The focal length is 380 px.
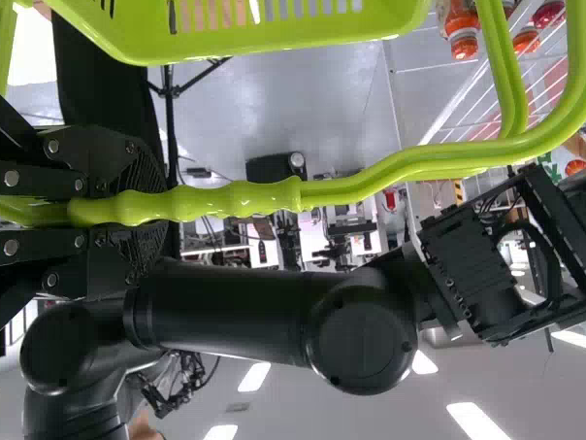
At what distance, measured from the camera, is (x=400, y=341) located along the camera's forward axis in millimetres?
241

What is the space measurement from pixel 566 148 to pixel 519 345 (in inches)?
201.22

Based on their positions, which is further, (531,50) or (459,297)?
(531,50)

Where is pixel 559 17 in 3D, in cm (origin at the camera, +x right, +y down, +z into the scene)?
(37.6, -28.5, 52.4)

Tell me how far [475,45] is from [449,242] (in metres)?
0.454

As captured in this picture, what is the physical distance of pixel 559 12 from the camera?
0.516 m

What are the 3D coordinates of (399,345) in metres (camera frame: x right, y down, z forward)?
(0.067, 0.079, 0.241)

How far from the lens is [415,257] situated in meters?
0.271

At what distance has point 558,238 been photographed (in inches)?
9.69

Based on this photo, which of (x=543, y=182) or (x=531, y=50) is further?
(x=531, y=50)

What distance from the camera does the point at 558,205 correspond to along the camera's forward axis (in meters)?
0.242

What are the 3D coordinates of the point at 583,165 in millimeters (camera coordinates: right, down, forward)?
(373, -70, 480)

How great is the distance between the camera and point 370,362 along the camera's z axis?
242 millimetres

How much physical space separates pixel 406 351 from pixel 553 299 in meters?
0.108

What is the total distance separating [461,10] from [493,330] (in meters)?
0.508

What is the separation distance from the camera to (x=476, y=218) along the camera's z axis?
0.858ft

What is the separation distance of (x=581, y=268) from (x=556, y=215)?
0.037 metres

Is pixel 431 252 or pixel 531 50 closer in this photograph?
pixel 431 252

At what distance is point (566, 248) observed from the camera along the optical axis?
0.796ft

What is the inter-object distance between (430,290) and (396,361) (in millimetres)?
53

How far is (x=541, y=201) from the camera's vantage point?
24.6 cm
